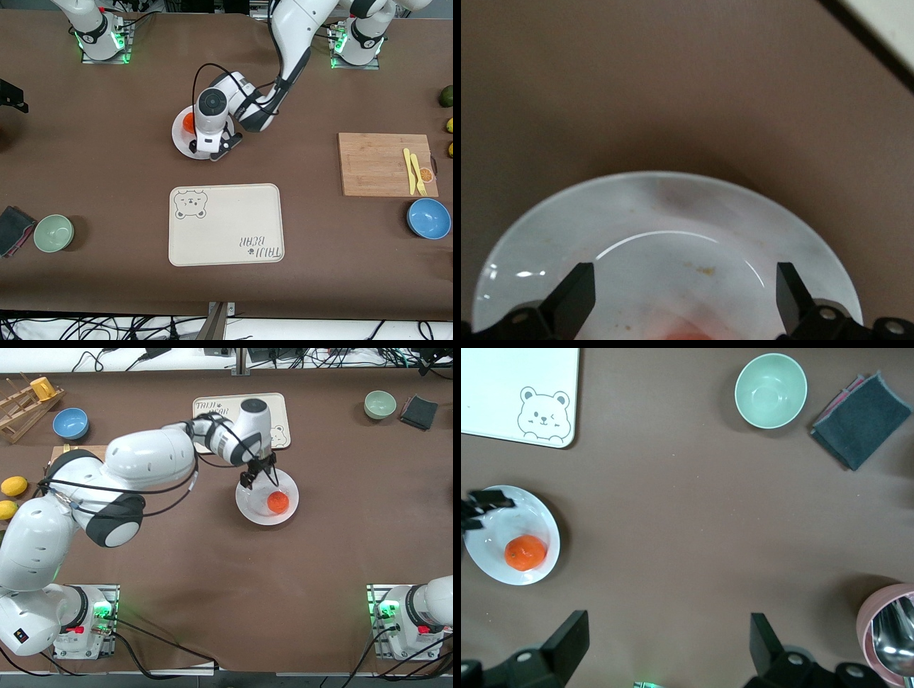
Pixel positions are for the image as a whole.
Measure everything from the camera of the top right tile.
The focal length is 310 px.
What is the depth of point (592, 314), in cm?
20.1
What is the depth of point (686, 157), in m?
0.178
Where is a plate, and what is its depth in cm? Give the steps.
Location: (662, 212)
Edges: (490, 256), (835, 256)
Span in pixels = 835 - 490 = 345 px
True span ~ 18.8 cm
Depth = focal length * true span / span in pixels = 310 * 18.8 / 345 = 16.9 cm
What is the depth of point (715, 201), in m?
0.167
